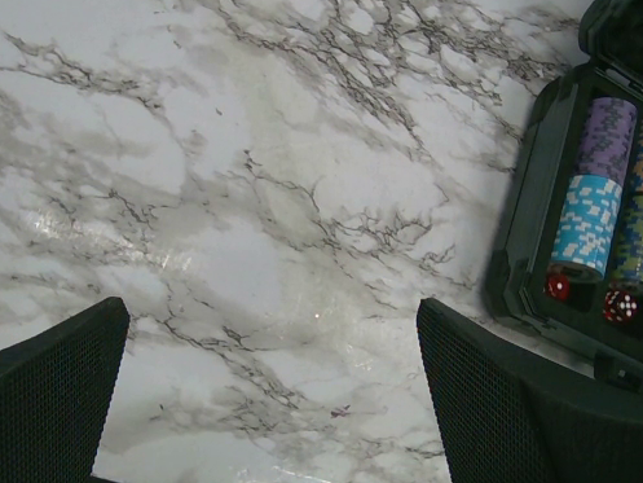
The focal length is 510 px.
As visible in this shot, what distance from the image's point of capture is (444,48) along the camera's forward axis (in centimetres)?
42.0

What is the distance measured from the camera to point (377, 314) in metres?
0.36

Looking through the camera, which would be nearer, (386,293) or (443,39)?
(386,293)

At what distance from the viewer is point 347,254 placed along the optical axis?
35.8 cm

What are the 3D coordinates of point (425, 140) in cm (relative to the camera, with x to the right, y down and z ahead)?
(8.0, -7.8, 39.7)

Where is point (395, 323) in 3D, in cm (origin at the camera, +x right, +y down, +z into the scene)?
(5.2, 5.8, 36.2)

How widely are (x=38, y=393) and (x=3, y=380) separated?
12 mm

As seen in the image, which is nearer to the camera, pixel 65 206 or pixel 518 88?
pixel 65 206

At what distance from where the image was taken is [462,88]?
41.9cm

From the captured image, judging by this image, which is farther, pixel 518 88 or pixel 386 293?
pixel 518 88

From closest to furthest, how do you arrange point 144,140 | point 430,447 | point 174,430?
point 174,430 < point 144,140 < point 430,447

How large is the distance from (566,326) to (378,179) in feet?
0.54

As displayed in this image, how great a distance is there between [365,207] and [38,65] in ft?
0.77

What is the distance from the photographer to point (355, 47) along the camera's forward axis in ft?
1.28

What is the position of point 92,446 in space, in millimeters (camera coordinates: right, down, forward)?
(-57, 51, 121)

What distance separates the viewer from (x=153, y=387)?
299 mm

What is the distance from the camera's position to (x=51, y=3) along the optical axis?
0.32 meters

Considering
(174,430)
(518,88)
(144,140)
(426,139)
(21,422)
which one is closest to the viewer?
(21,422)

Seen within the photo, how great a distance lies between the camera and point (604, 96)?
403 mm

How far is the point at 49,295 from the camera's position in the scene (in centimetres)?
28.8

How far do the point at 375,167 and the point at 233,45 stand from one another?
13.4cm

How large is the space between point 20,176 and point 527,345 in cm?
37.3

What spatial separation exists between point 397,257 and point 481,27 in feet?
0.72
